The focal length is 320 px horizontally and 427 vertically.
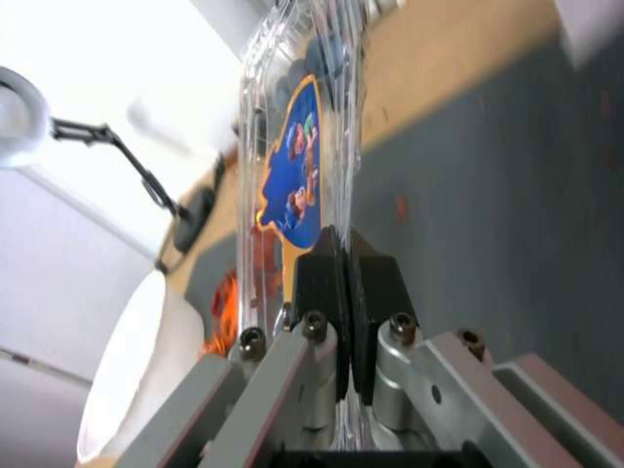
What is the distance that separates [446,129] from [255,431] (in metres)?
0.360

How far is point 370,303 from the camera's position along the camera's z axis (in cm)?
9.8

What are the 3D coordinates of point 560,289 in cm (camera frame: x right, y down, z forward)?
(17.2, 2.8, 21.7)

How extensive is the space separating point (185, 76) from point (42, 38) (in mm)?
325

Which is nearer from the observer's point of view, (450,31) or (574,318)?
(574,318)

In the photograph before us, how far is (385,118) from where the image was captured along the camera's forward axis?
17.79 inches

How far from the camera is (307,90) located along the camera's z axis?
16.5 centimetres

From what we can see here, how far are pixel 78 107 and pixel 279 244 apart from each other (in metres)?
0.911

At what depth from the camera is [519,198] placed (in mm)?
265

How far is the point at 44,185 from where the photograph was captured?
108.0 cm

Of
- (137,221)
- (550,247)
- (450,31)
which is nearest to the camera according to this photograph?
(550,247)

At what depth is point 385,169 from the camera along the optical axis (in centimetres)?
40.3

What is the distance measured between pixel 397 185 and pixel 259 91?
8.94 inches

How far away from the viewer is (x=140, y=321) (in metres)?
0.589

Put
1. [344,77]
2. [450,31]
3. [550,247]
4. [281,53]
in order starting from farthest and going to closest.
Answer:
[450,31]
[550,247]
[281,53]
[344,77]

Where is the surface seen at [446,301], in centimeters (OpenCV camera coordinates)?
(11.6, 4.3, 27.1)

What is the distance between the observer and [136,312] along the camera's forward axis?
1.923 feet

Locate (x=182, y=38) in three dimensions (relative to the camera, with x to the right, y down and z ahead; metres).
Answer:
(-0.267, -0.305, 0.646)

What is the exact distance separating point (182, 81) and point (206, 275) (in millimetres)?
337

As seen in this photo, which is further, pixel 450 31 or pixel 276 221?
pixel 450 31

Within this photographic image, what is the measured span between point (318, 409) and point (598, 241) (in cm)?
23.2

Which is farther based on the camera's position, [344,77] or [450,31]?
[450,31]

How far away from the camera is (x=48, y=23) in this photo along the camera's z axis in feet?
2.217
